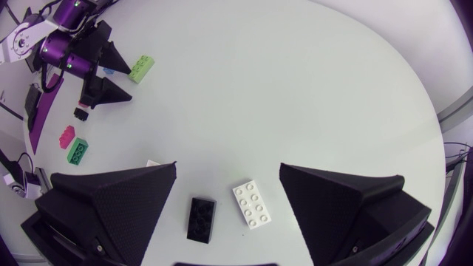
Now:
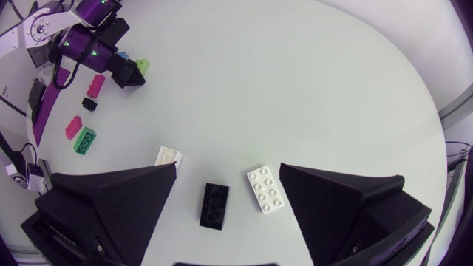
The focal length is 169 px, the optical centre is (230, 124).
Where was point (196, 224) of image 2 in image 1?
[184, 236]
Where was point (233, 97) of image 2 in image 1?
[220, 109]
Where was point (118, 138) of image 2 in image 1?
[109, 149]
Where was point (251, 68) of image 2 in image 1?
[240, 77]
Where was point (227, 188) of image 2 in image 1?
[212, 202]
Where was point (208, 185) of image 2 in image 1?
[194, 199]
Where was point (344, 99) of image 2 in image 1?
[337, 108]
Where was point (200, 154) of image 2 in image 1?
[187, 167]
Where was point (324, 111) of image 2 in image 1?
[316, 122]
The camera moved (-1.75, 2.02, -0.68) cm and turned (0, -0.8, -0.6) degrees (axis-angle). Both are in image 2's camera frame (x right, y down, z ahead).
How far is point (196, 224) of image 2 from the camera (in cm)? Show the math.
Match in image 1: (184, 236)
Lens distortion: too large to triangulate
Estimated depth ≈ 21.7 cm
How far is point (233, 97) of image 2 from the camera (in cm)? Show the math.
Match in image 1: (220, 109)
Lens distortion: small
With the camera's turn undone = (220, 109) rotated by (0, 0.8, 0.6) degrees = (223, 109)
Shift in y = 109 - 97 = 12 px
Pixels from centre = 109 - 124 = -15 px
Depth = (focal length * move down - pixels from centre * move ahead) / shift = (169 * 2.02 - (-15) * (-0.68)) / 12 = (341.38 - 10.2) / 12 = 331.18 / 12 = 27.6 cm
